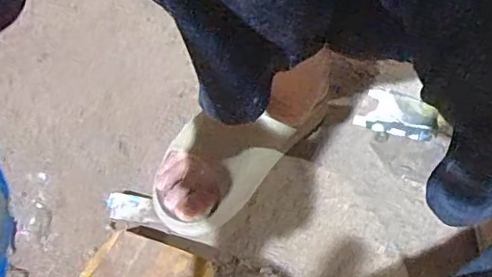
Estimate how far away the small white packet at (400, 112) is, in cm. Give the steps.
Opposite edges: (358, 105), (439, 125)
Actual span ≈ 9.1 cm
Span in the image = √((439 − 358)² + (125 − 105)²) = 83 px
Focal length ≈ 530 px
Depth = focal length × actual span ÷ span in the image = 530 × 9.1 ÷ 83 = 58.1 cm
